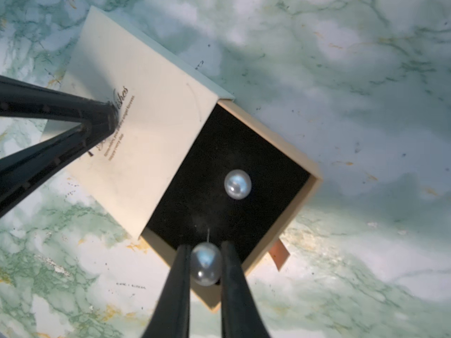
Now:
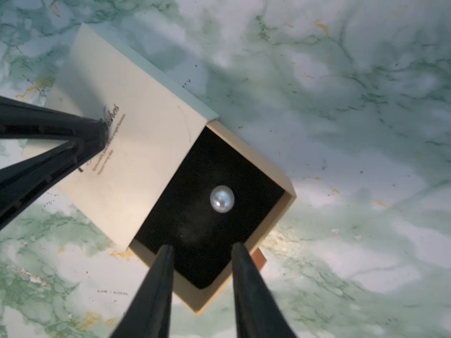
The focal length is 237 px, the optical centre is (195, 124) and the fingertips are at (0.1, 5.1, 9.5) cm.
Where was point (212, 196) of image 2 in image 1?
[226, 181]
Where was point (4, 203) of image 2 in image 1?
[13, 184]
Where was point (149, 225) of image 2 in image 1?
[161, 213]
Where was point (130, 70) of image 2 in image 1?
[137, 49]
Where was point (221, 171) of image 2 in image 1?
[236, 154]
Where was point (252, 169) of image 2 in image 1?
[271, 150]
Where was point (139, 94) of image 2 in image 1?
[147, 75]
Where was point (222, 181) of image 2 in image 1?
[238, 165]
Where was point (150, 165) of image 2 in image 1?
[160, 149]
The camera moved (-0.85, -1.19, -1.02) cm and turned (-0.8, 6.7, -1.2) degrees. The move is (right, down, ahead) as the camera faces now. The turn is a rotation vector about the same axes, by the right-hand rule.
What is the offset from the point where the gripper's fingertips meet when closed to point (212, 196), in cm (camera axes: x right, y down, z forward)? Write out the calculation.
In image 1: (226, 181)
Lens distortion: small, but non-square pixels can throw off triangulation
Depth by eye ≈ 13.1 cm
Right of the camera ≈ 0.9 cm
Down from the camera ≈ 3.7 cm
From the fingertips = (right, down, depth) - fingertips = (0.9, 3.7, 13.1) - (0.1, 5.1, 9.5) = (0.8, -1.4, 3.6) cm
Between the fingers? no
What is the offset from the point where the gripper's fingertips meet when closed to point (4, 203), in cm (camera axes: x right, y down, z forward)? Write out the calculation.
In image 1: (13, 184)
Lens distortion: small
Without the rotation = (13, 184) rotated by (0.8, -6.7, 1.2) degrees = (-36, 182)
Parallax in x = -36 - 4 = -40 px
Pixels from centre = -36 - 195 = -231 px
Depth = (focal length · move right - pixels from centre · move ahead) / parallax = (237 · (-0.85) - (-231) · (-1.02)) / (-40) = (-201.45 - 235.62) / (-40) = -437.07 / (-40) = 10.9 cm
Right of the camera ≈ -8.9 cm
Down from the camera ≈ 3.4 cm
From the fingertips = (right, down, depth) - fingertips = (-8.9, 3.4, 10.9) - (0.1, 5.1, 9.5) = (-9.0, -1.7, 1.4) cm
Between the fingers? no
